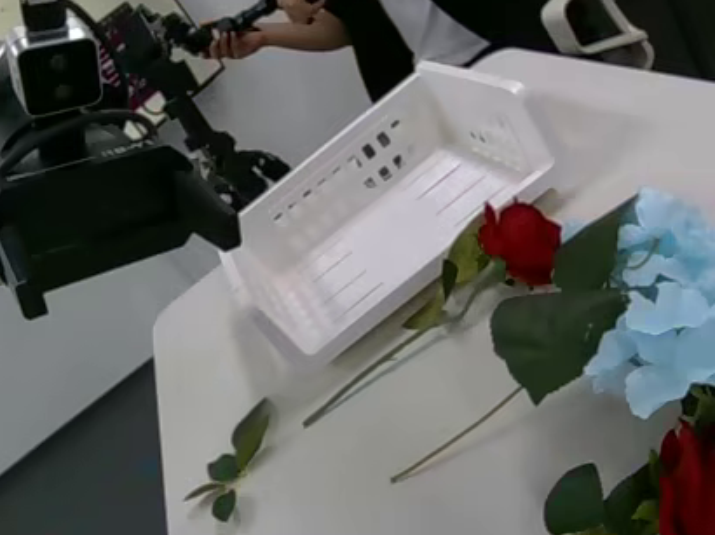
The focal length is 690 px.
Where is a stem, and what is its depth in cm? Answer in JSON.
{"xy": [480, 422], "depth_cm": 55.6}
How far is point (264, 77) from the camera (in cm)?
251.4
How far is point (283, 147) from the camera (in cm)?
262.8
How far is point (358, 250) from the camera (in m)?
0.873
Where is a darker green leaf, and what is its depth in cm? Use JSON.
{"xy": [541, 344], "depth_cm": 46.0}
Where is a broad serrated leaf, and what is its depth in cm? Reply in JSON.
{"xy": [592, 255], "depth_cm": 50.8}
